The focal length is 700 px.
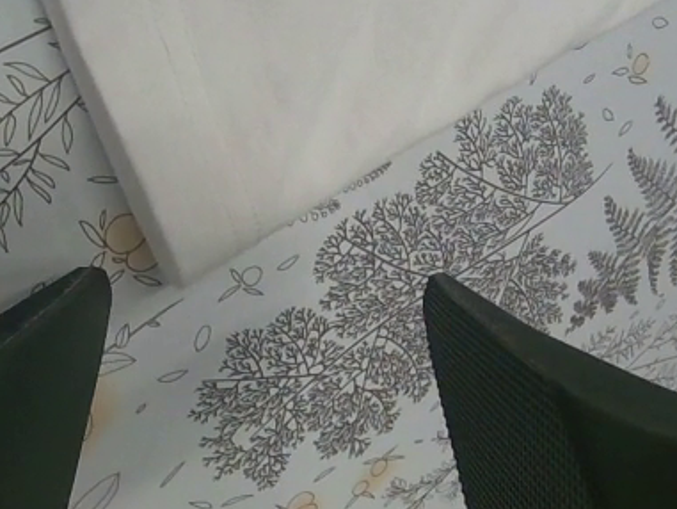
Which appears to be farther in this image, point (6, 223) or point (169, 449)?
point (169, 449)

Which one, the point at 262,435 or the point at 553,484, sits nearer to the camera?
the point at 553,484

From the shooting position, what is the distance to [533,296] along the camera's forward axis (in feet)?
0.822

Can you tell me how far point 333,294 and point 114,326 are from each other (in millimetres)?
62

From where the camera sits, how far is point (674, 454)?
6.1 cm

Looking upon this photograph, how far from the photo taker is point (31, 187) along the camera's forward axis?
136mm

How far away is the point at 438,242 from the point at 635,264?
10.8 cm

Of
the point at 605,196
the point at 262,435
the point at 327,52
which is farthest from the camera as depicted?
the point at 605,196

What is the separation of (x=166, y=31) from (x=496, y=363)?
0.086 meters

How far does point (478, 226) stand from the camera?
0.719 feet

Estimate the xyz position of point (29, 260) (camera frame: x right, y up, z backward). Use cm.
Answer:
(-6.6, -0.1, -14.3)

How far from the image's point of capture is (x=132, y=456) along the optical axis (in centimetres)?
18.0

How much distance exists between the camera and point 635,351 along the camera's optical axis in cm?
30.8

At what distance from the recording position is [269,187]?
0.524 feet

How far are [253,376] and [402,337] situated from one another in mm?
52

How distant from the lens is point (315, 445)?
0.218 meters

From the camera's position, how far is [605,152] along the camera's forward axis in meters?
0.240

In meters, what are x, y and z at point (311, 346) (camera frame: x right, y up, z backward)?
(-0.008, -0.026, -0.200)

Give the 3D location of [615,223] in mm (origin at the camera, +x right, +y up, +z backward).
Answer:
(99, 12, -261)

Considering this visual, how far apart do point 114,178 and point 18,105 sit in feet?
0.085

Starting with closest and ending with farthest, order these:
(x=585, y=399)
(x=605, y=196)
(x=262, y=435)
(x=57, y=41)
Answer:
(x=585, y=399), (x=57, y=41), (x=262, y=435), (x=605, y=196)

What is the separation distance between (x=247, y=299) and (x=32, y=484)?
8.4 cm

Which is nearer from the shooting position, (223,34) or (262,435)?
(223,34)
